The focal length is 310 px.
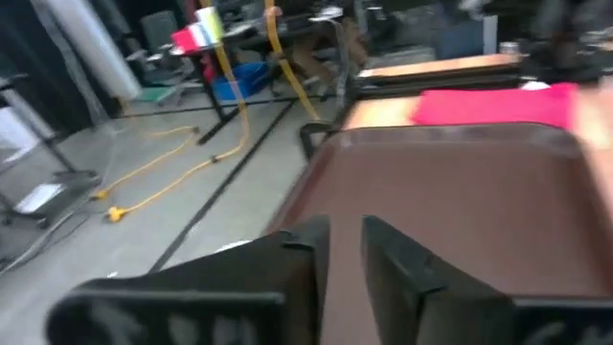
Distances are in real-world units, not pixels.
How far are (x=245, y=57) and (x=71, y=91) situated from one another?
187.9 centimetres

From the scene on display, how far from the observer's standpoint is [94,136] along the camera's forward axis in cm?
340.2

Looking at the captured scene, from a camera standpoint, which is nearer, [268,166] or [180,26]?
[268,166]

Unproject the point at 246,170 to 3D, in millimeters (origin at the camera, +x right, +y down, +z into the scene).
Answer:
(-417, -34, 2069)

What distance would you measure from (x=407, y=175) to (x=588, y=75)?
0.337m

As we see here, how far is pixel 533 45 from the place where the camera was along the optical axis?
0.548 meters

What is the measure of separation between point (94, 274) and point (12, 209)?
1086 mm

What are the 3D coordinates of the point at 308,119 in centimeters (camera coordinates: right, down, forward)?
(-0.3, -43.3, 240.6)

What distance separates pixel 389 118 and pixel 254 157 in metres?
1.675

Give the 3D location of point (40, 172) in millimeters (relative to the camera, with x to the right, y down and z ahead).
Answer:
(-2289, -27, 2613)

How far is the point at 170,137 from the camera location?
2.802 m

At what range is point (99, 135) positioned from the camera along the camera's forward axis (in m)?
3.363

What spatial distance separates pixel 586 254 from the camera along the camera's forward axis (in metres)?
0.288

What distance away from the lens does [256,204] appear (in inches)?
69.23

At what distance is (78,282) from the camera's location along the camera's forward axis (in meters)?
1.643

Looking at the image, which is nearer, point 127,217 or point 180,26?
point 127,217

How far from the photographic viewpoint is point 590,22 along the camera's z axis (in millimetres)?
459

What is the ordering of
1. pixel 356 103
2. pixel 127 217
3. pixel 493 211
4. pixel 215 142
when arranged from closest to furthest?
pixel 493 211 → pixel 356 103 → pixel 127 217 → pixel 215 142

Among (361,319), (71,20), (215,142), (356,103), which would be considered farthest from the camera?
(71,20)

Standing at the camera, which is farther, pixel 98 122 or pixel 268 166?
pixel 98 122

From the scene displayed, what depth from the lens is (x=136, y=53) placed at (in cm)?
347.3

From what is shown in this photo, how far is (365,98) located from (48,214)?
8.172ft

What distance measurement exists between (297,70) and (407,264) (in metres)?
2.624
